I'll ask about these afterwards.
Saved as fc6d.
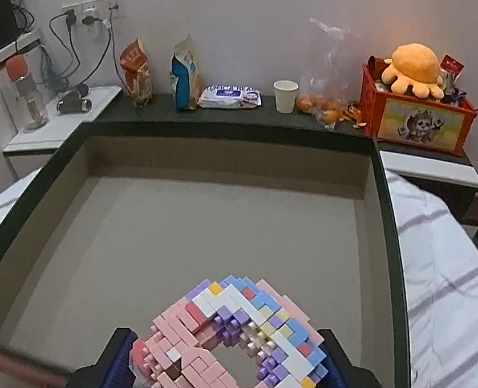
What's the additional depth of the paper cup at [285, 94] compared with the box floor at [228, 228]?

75.1 centimetres.

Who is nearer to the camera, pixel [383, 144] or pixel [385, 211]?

Pixel [385, 211].

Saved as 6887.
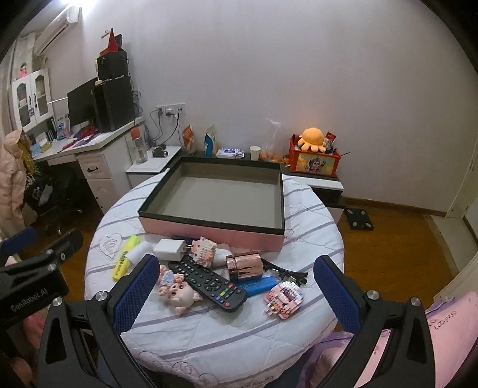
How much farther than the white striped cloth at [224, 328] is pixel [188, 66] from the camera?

74.3 centimetres.

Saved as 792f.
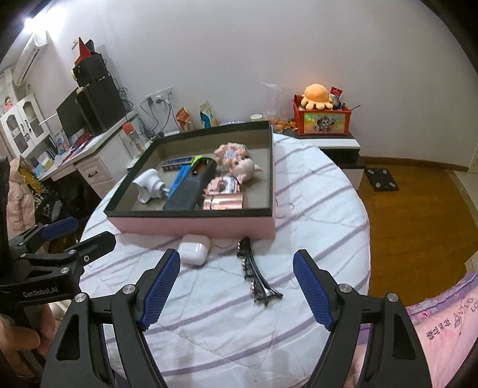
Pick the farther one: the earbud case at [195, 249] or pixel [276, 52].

Pixel [276, 52].

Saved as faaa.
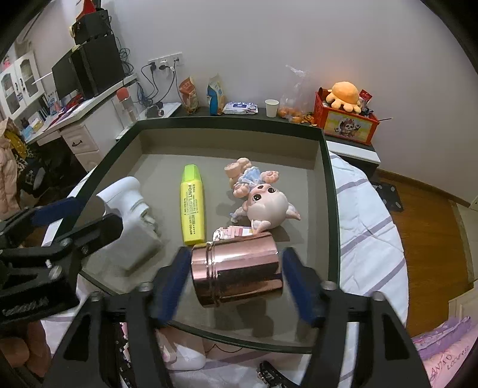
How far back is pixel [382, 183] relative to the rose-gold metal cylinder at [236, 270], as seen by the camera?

99.4 centimetres.

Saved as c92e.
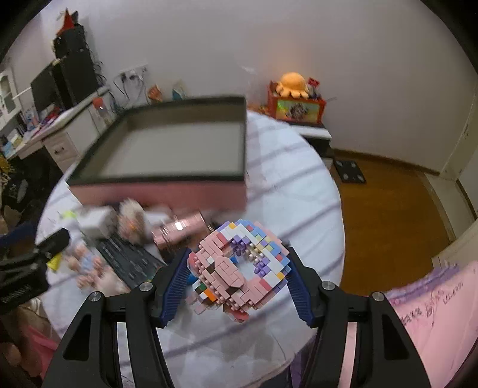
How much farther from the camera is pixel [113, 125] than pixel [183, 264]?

20.0 centimetres.

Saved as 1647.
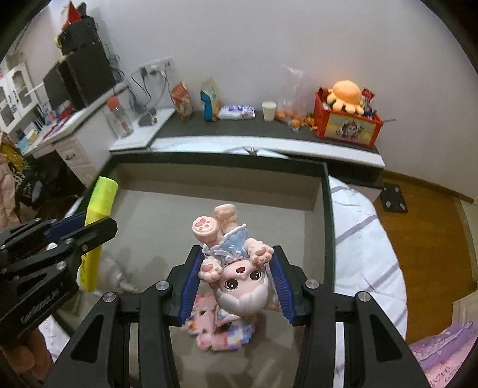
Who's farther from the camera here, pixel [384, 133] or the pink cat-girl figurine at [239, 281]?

Pixel [384, 133].

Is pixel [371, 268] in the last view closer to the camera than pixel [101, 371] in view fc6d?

No.

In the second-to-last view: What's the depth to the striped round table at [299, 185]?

24.6 centimetres.

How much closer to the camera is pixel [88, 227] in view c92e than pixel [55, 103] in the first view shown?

96.1 centimetres.

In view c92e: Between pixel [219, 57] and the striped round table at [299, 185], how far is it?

105.8 centimetres.

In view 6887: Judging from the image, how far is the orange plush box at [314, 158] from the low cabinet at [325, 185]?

18.3 centimetres.

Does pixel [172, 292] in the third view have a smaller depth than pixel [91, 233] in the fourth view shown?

No.

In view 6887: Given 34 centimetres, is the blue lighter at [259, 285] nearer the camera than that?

Yes.

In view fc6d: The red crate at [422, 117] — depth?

87.8 centimetres.

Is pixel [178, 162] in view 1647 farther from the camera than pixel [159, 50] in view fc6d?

No.

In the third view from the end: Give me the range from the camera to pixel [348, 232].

17.6 centimetres.

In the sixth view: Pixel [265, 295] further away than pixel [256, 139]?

No.

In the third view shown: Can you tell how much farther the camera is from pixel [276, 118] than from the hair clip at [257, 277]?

84.3 centimetres.

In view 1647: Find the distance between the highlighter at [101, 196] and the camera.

12.1 centimetres.

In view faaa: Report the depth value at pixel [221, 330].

13.2 centimetres.

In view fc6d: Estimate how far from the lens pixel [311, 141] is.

30.0 centimetres.

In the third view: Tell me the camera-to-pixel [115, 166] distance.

99.0 centimetres.

